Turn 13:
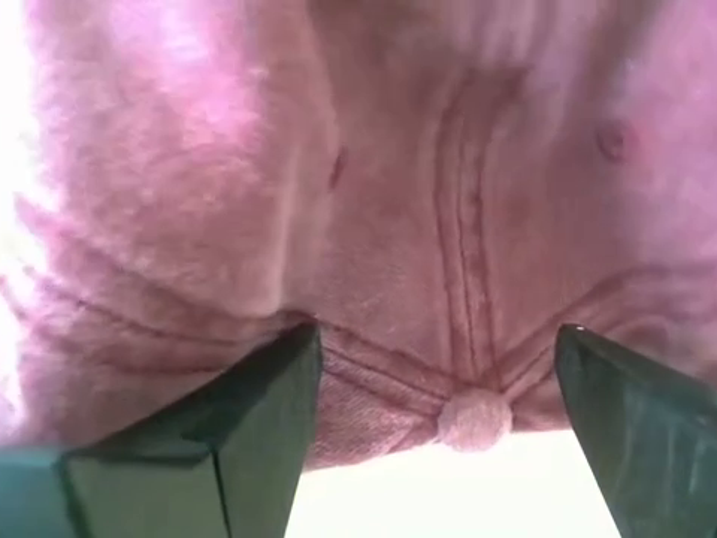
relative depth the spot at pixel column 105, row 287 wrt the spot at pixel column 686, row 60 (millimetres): -22
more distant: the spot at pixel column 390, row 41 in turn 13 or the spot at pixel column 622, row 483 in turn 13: spot at pixel column 390, row 41 in turn 13
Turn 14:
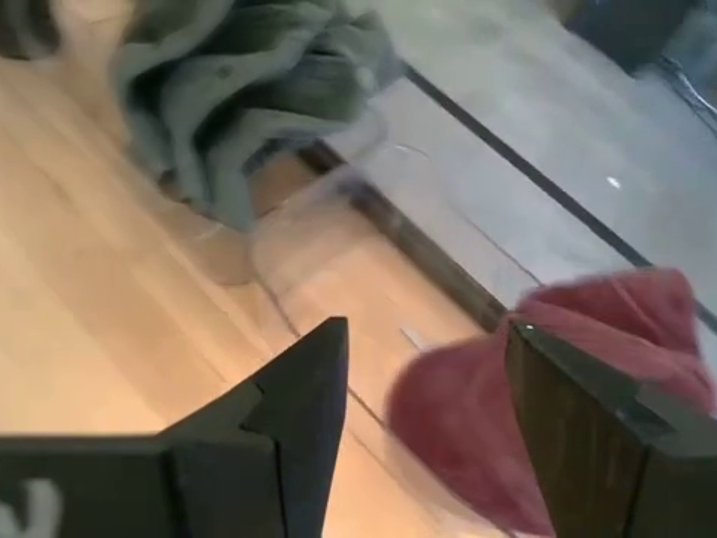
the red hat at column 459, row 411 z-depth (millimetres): 301
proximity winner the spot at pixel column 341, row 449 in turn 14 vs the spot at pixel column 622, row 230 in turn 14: spot at pixel column 341, row 449 in turn 14
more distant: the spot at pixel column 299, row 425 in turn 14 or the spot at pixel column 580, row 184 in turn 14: spot at pixel column 580, row 184 in turn 14
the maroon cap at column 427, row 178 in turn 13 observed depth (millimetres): 113
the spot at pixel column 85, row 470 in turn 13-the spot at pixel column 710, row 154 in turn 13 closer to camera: spot at pixel column 85, row 470 in turn 13
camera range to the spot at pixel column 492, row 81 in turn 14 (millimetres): 2120
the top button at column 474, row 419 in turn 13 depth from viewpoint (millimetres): 116
